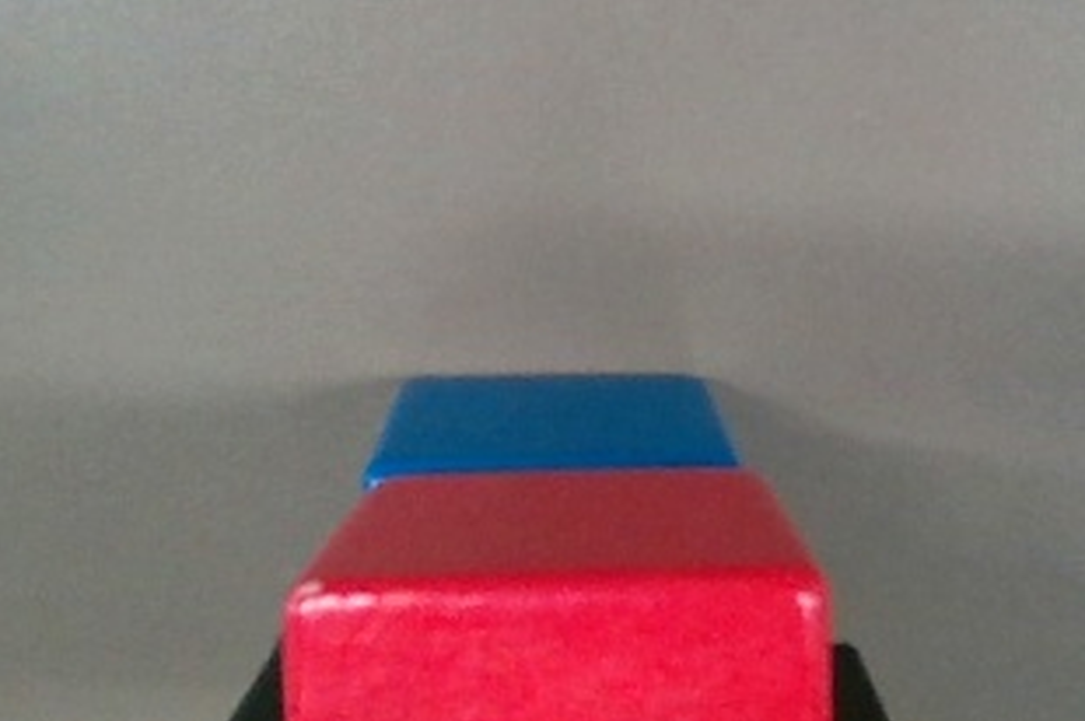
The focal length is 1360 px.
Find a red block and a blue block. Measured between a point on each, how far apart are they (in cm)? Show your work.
Red block: pixel (561, 677), depth ≈ 13.0 cm
Blue block: pixel (449, 425), depth ≈ 19.4 cm
Difference across the image ≈ 2.6 cm
Depth difference = 19.4 - 13.0 = 6.4 cm
Total distance = √(difference across the image² + depth difference²) = √(2.6² + 6.4²) = 6.9 cm
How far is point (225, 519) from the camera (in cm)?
21.9
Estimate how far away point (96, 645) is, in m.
0.220
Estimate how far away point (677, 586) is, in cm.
13.0
